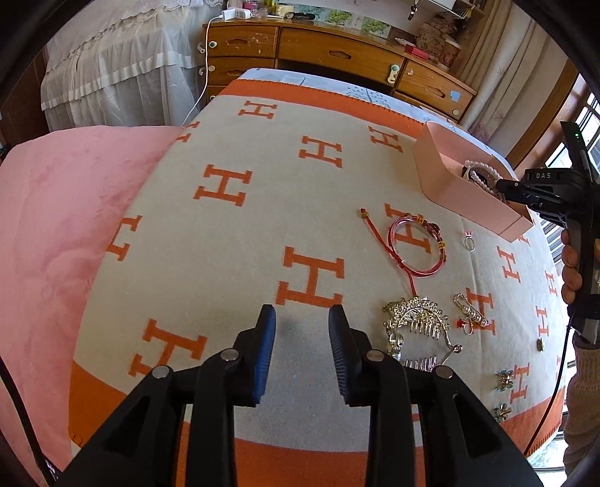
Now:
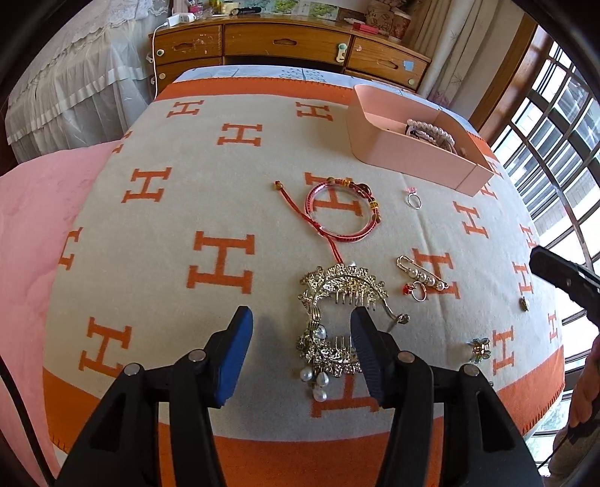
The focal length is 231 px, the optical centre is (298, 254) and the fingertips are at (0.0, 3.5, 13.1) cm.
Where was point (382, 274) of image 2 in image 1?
[444, 308]
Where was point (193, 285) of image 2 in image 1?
[283, 302]
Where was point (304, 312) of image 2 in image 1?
[385, 337]
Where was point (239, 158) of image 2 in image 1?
[323, 176]
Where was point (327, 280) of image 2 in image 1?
[407, 310]
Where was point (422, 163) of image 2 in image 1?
[479, 209]
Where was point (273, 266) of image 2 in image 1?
[361, 292]
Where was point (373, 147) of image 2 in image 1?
[445, 189]
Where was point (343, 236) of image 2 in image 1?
[418, 272]
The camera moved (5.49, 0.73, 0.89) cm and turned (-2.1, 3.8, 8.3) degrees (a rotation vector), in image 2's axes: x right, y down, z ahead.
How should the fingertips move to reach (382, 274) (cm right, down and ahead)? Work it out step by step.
In image 1: (444, 308)
Lens distortion: too large to triangulate
Depth by eye: about 16.5 cm
Right of the camera: about 6.3 cm
Down from the camera: about 1.5 cm
From the fingertips = (right, down, depth) - fingertips = (6.3, 1.5, 16.5) - (0.0, 3.5, 13.1) = (6.3, -2.0, 3.4) cm
If I closed now, would that point be between the fingertips? no
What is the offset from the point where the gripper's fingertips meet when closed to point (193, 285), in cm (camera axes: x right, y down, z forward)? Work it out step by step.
In image 1: (283, 302)
Lens distortion: too large to triangulate
Depth by eye: about 14.4 cm
Right of the camera: about -7.1 cm
Down from the camera: about 2.1 cm
From the fingertips = (right, down, depth) - fingertips = (-7.1, 2.1, 14.4) - (0.0, 3.5, 13.1) = (-7.1, -1.4, 1.3) cm
If I closed now, would that point be between the fingertips? no
